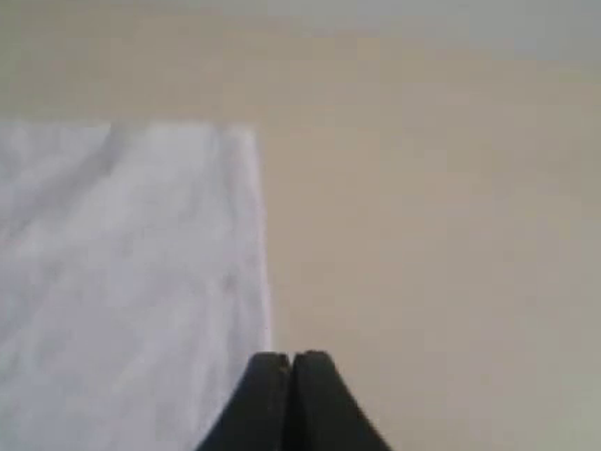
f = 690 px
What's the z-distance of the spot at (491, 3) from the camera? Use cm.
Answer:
52.3 centimeters.
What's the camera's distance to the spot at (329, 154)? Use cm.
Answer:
50.0 centimeters.
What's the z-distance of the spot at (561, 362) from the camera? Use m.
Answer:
0.452 meters.
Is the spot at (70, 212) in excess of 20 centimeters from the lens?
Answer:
Yes.
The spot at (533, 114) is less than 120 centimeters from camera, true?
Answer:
Yes.
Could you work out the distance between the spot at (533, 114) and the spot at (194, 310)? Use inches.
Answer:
12.2 inches.
